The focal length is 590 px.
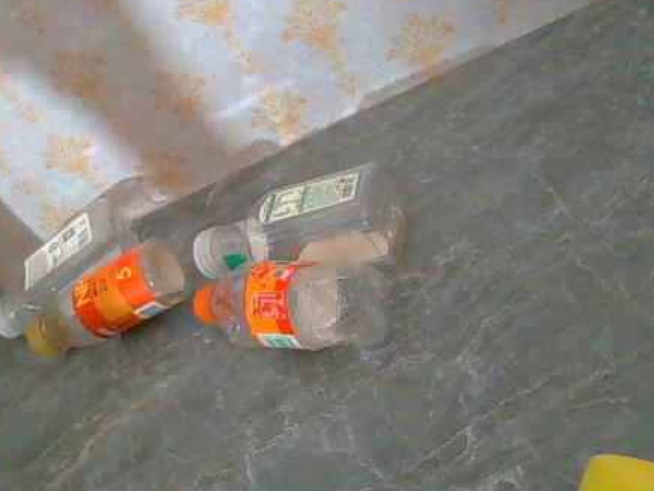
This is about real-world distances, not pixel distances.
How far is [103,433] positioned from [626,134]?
42.9cm

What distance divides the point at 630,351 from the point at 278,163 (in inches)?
14.29

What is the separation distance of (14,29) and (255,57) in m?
0.213

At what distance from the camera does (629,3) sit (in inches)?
19.18

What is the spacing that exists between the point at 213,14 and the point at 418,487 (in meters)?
0.404

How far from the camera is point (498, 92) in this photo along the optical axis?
1.605ft

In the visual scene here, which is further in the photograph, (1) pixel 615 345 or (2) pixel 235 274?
(2) pixel 235 274

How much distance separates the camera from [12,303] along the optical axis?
545 mm

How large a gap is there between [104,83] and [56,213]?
0.181 meters

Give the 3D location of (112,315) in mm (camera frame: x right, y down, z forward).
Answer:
(-176, 58, 469)

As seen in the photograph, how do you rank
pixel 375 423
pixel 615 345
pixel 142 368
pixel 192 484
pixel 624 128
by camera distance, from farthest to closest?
1. pixel 142 368
2. pixel 624 128
3. pixel 192 484
4. pixel 375 423
5. pixel 615 345

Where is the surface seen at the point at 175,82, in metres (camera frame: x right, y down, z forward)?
(-0.141, -0.152, 0.542)

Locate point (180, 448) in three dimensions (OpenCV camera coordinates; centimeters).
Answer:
(-10.1, 14.0, 39.5)

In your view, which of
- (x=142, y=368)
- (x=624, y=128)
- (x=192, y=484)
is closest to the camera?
(x=192, y=484)

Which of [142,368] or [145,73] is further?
[145,73]

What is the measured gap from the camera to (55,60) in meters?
0.522

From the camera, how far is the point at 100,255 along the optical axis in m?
0.539

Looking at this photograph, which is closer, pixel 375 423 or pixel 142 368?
pixel 375 423

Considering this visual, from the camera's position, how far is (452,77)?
1.753 feet

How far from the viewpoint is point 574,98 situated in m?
0.444

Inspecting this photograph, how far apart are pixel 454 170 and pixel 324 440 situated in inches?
8.75

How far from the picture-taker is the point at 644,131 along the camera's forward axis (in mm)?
394

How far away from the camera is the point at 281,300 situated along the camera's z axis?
14.31 inches
